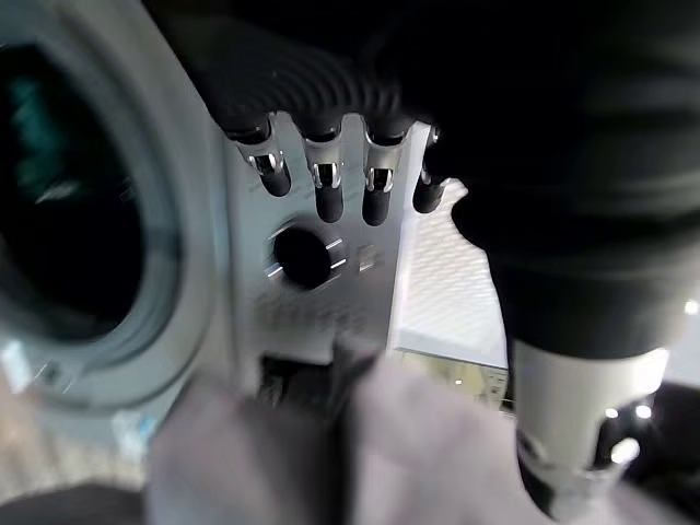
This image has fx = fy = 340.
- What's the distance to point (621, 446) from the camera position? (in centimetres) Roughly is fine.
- 7 centimetres
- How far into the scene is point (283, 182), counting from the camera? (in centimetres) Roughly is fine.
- 17 centimetres
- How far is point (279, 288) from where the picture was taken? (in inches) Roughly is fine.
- 10 inches
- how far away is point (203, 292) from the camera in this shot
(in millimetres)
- 274 millimetres
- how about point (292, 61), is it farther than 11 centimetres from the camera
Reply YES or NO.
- NO
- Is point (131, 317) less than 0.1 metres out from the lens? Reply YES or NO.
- NO
